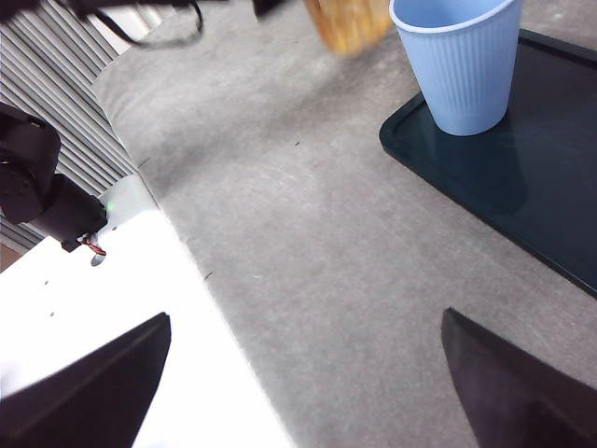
- How far is the tray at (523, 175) displaced sideways from the gripper fingers?
- The lateral move that lines the hand up with the tray is 155 mm right.
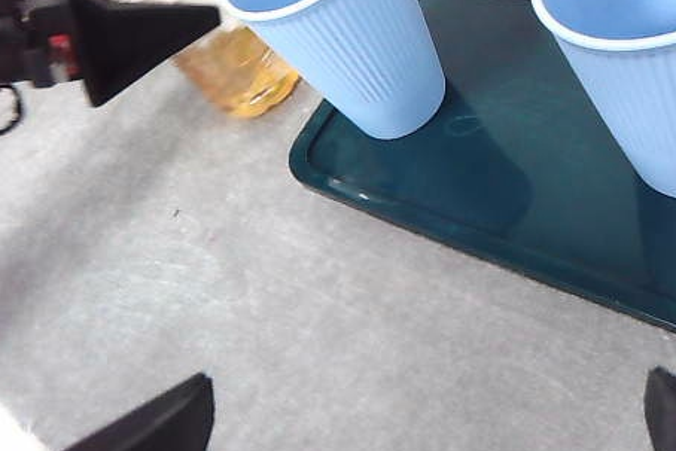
- How far is the tray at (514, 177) displaced sideways from the gripper fingers?
- The lateral move that lines the hand up with the tray is 41 mm right.
